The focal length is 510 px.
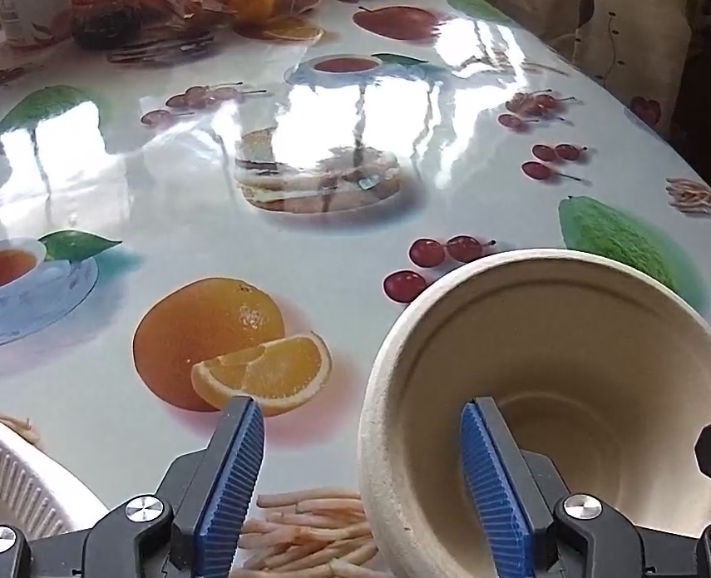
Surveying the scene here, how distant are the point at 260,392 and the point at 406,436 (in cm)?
7.5

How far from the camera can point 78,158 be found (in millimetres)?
268

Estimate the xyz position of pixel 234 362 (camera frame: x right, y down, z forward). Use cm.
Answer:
(-4.9, 2.9, 20.1)

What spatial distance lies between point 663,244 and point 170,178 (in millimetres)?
295

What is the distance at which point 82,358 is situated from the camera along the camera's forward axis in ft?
0.626

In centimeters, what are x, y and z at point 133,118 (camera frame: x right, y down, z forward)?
(-14.5, -11.0, 29.8)

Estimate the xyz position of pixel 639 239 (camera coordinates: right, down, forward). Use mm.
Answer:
(173, -30, 278)

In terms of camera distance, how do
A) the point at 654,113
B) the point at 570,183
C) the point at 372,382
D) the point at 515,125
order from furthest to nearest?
the point at 654,113 → the point at 515,125 → the point at 570,183 → the point at 372,382

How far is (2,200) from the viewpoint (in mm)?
241

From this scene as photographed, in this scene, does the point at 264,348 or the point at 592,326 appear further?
the point at 264,348

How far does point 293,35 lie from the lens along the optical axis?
39.9 centimetres

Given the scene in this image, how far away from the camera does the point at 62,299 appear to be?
20.7 centimetres

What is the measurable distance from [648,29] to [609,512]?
616 mm

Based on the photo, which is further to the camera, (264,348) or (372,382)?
(264,348)

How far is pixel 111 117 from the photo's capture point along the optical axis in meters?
0.298

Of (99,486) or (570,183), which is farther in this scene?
(570,183)

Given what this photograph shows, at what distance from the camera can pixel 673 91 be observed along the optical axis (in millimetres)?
512

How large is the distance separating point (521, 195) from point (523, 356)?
0.493 ft

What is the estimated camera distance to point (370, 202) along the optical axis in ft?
0.885

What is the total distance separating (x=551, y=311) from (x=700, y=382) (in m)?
0.060

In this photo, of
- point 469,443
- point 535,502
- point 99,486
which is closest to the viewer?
point 535,502

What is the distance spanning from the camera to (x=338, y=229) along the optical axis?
0.832ft

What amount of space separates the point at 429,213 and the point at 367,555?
0.176 m
